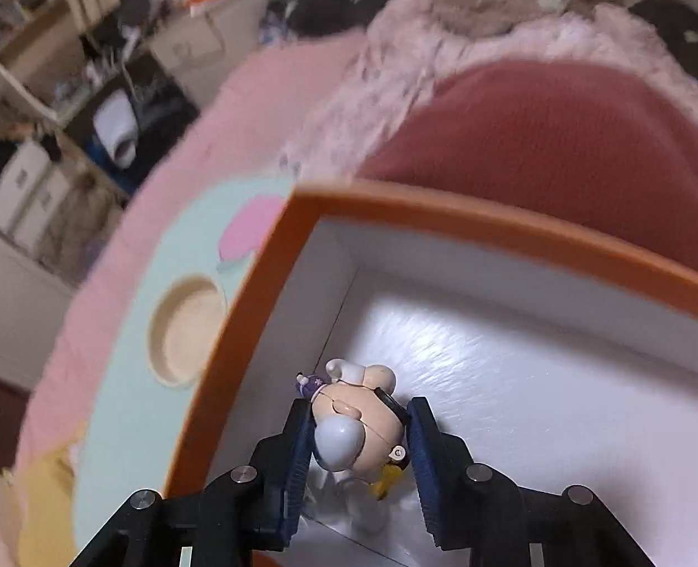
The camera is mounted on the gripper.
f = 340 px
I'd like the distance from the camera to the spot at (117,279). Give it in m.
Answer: 0.694 m.
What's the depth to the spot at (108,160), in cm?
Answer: 135.1 cm.
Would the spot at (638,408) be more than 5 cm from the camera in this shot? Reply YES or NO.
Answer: YES.
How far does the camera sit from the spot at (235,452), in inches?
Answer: 5.1 in.
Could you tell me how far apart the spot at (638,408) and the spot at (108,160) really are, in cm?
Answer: 196.2 cm.
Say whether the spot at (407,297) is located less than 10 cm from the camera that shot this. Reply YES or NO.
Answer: NO.
